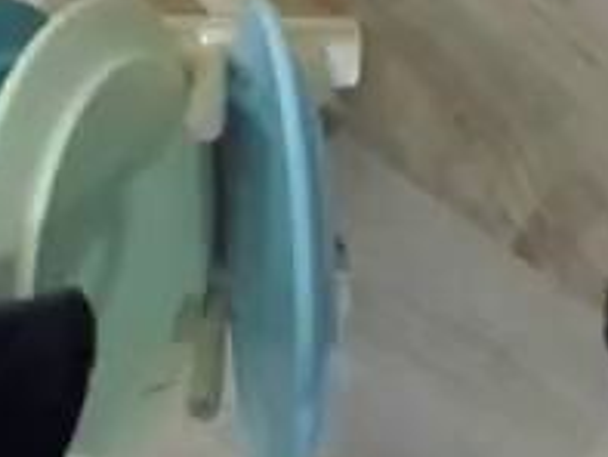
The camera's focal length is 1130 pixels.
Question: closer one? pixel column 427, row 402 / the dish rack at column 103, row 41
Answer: the dish rack at column 103, row 41

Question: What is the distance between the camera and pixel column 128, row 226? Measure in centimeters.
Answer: 23.9 centimeters

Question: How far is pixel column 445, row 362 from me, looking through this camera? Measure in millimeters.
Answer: 341 millimeters

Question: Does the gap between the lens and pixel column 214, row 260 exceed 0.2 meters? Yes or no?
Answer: yes

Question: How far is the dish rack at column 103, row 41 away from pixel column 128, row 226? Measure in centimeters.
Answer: 3.9 centimeters

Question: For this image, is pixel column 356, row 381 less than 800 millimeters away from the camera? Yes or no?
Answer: yes

